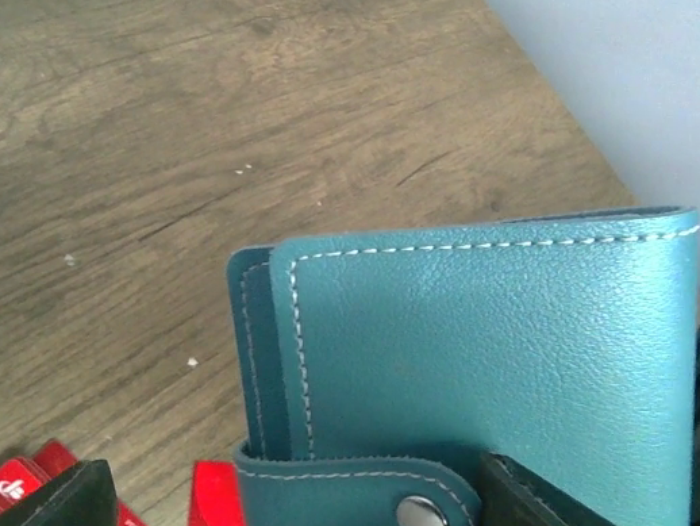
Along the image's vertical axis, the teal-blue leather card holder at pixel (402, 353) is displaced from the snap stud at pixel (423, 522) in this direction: up.
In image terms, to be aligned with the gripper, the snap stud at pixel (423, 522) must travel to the left.
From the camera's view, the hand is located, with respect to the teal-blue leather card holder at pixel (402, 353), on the left.
